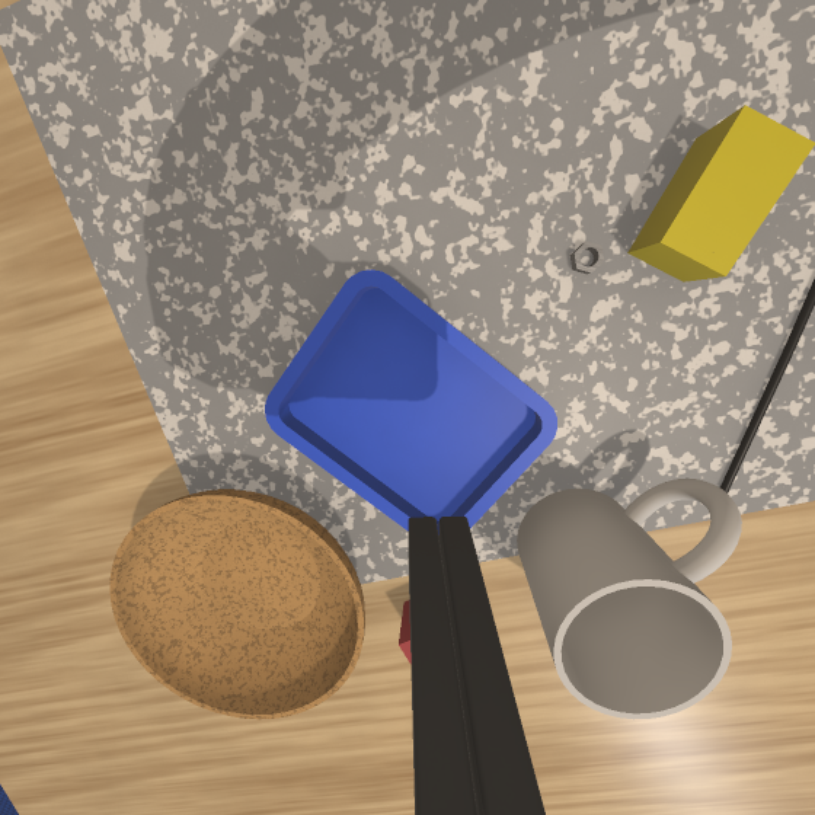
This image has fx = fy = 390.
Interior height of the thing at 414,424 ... 15 mm
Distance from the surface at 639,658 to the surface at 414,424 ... 154 mm
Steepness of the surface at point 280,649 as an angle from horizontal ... 28°
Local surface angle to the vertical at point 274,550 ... 90°
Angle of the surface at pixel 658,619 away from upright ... 0°
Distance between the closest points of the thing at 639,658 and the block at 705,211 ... 89 mm
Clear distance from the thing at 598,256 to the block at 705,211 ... 14 mm
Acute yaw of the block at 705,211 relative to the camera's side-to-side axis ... 64°
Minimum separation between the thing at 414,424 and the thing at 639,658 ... 27 mm
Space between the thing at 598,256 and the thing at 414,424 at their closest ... 58 mm
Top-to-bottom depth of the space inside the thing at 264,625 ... 32 mm
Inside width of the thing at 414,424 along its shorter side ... 85 mm
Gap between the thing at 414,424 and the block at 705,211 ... 79 mm
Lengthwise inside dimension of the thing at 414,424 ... 113 mm
